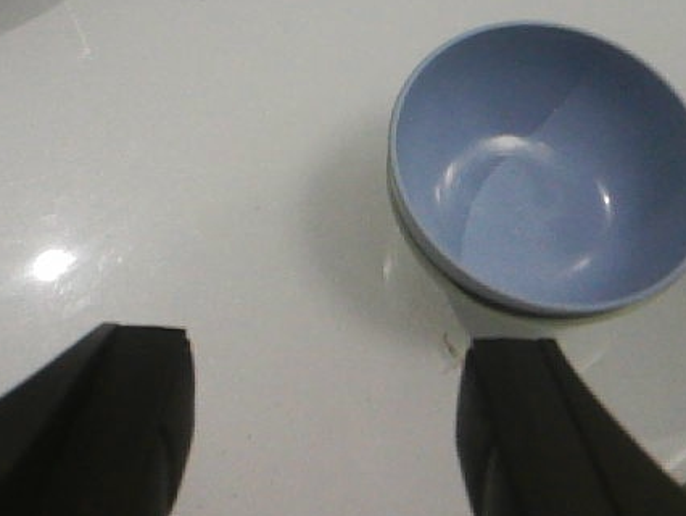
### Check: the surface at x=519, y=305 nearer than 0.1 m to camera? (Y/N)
N.

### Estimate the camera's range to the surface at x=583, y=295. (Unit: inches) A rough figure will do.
~14 in.

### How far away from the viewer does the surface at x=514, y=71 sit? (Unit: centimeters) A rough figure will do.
~37 cm.

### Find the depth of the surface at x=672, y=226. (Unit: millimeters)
~331 mm.

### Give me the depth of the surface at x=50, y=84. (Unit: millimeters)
~433 mm.

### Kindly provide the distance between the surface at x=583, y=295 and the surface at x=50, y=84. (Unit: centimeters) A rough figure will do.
~30 cm.

